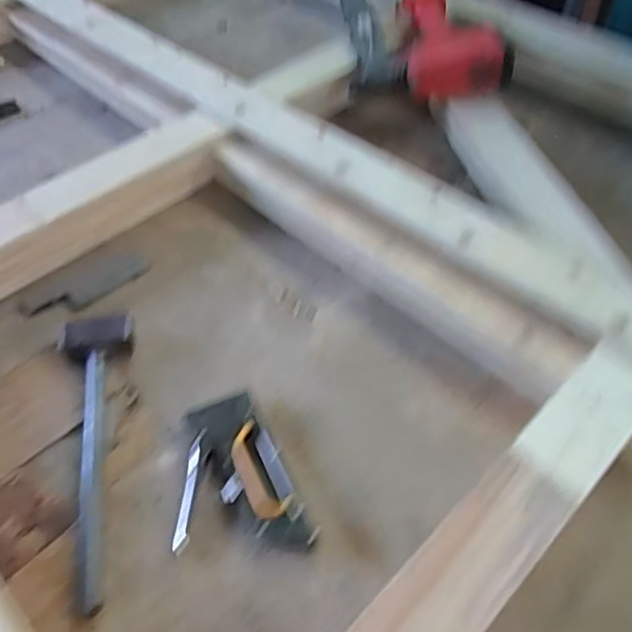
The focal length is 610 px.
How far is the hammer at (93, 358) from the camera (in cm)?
62.1
